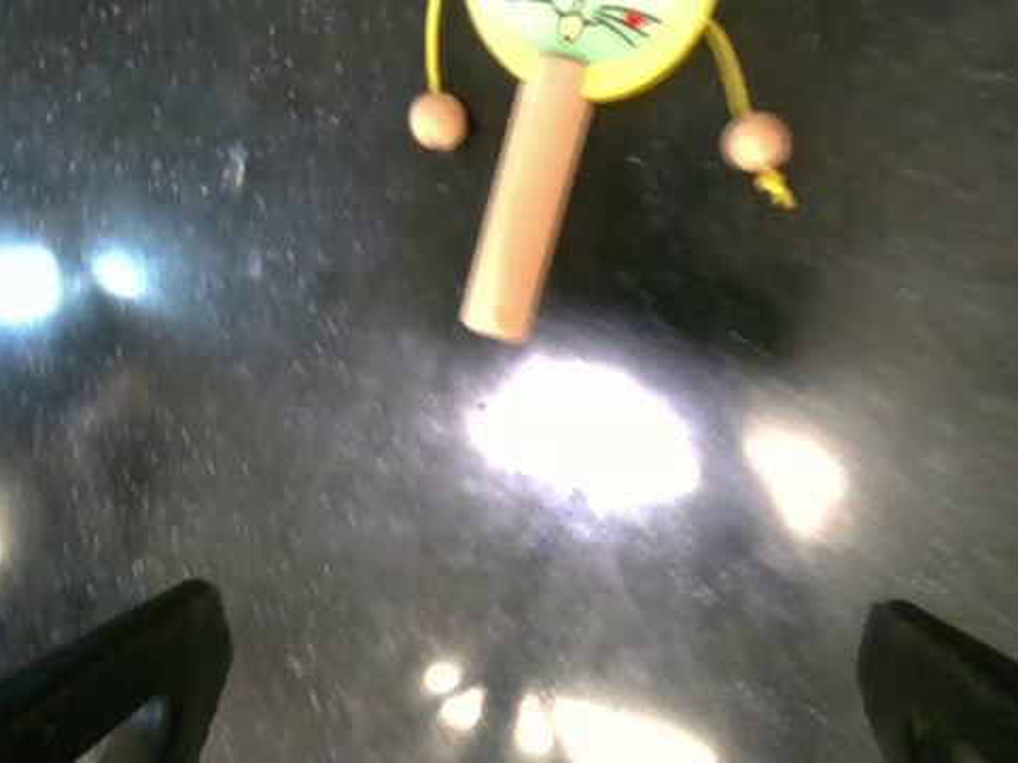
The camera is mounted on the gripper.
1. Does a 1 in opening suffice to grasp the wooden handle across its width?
yep
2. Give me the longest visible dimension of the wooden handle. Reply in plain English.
A ruler laid along the wooden handle would read about 2.2 in.
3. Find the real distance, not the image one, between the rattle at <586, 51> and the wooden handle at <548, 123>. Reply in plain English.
The rattle at <586, 51> and the wooden handle at <548, 123> are 0.6 in apart.
